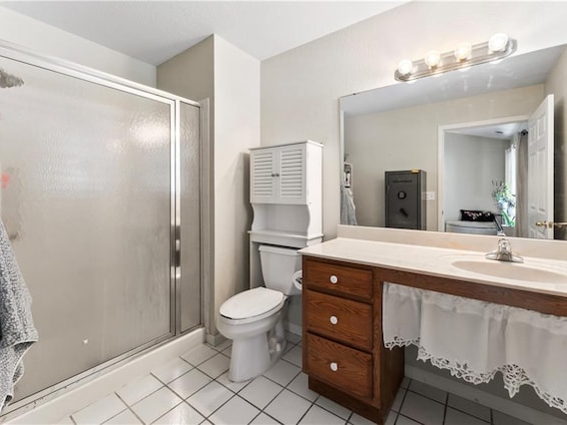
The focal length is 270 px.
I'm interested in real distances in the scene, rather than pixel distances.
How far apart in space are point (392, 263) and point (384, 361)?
1.68 feet

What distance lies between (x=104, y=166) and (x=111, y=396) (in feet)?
4.35

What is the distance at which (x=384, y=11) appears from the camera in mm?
1696

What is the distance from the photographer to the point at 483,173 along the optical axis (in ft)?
4.76

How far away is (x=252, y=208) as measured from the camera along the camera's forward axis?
2364 millimetres

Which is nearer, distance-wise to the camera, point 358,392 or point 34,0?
point 358,392

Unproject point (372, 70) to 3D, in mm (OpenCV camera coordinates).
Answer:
(604, -957, 1766)

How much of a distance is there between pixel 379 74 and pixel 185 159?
1.50 m

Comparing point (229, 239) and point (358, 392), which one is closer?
point (358, 392)

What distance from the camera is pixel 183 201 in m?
2.05

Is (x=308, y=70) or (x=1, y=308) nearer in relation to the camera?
(x=1, y=308)

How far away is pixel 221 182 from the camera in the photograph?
2.11 metres

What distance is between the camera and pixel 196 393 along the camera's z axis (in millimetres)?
1571

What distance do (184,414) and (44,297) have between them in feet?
3.12

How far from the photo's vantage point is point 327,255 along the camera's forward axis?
139 centimetres

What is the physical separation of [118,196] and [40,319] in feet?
2.45

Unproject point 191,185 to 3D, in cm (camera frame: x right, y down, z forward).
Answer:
(-70, -21, 210)

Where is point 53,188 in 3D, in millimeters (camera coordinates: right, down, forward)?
(-1210, -130, 1480)

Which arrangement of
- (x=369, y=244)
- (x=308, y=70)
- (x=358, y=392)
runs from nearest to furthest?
(x=358, y=392) < (x=369, y=244) < (x=308, y=70)

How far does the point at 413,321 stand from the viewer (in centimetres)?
121

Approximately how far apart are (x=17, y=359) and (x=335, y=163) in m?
1.83

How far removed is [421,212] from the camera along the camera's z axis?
162 centimetres

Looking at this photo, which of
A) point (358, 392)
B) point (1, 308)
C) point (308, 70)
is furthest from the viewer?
point (308, 70)
